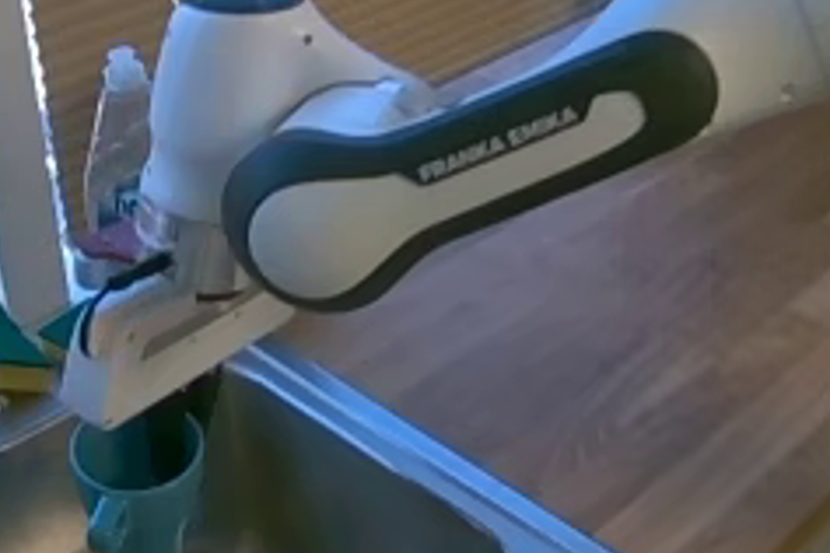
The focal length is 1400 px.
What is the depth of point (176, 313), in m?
0.852
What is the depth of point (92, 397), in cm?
82.7
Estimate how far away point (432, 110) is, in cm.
81.9
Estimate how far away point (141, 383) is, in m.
0.850
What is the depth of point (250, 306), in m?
0.925
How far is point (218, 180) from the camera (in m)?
0.816
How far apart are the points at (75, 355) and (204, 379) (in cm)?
12.3
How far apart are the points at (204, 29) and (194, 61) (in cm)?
1.9
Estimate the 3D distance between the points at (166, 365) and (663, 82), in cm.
36.5
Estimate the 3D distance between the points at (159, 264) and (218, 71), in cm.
13.0
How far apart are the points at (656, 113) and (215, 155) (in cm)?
26.0
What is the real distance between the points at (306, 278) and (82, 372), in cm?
18.4
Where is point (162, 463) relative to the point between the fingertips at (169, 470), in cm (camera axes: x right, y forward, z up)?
-0.2, -1.6, 0.8
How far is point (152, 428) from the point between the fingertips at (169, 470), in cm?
4.4
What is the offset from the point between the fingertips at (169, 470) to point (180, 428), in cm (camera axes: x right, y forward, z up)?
1.2, -3.3, 3.4
